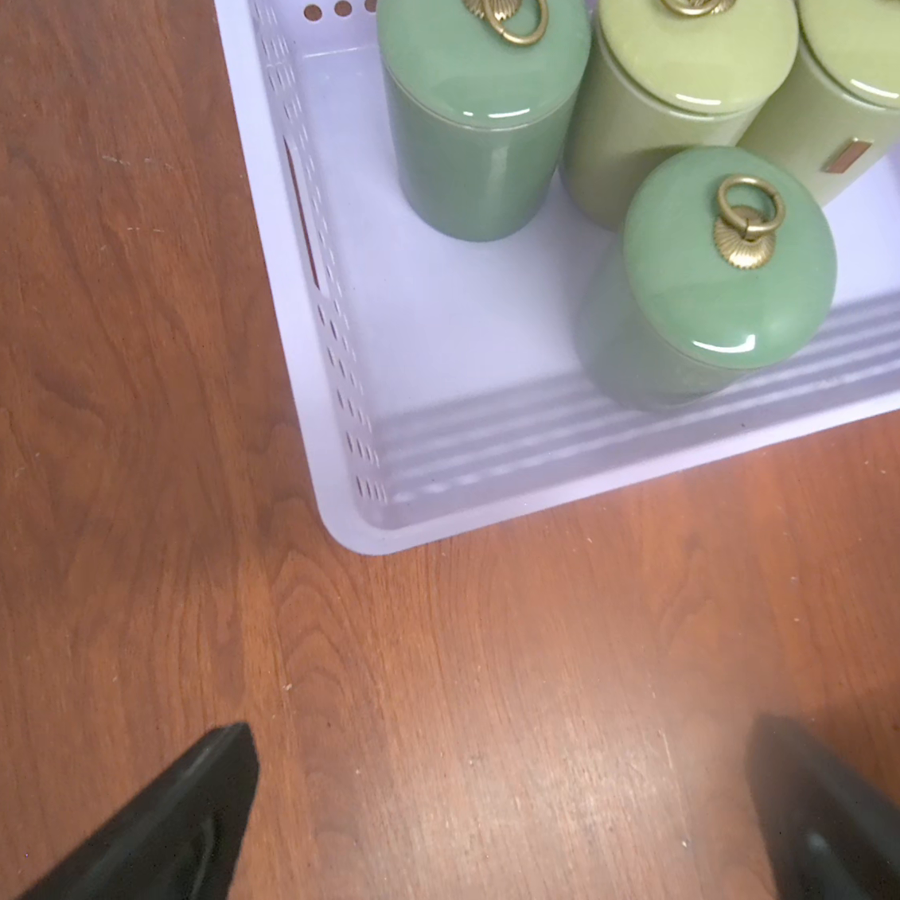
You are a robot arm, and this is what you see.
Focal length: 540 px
If you pan a magnifier upward starting at the photo's bottom edge, which of the green canister @ (711, 288) or the tea canister @ (483, 9) does it pass over first?
The green canister.

If the picture were flipped upside down, would the green canister @ (711, 288) be above the tea canister @ (483, 9)?
Yes.

Which direction, right or left, do you sweep the green canister @ (711, 288) to get it closer to the gripper, as the camera sees it?
Left.

If I drag the green canister @ (711, 288) straight away from the tea canister @ (483, 9), which way does it move in the image, right or left?
Right.

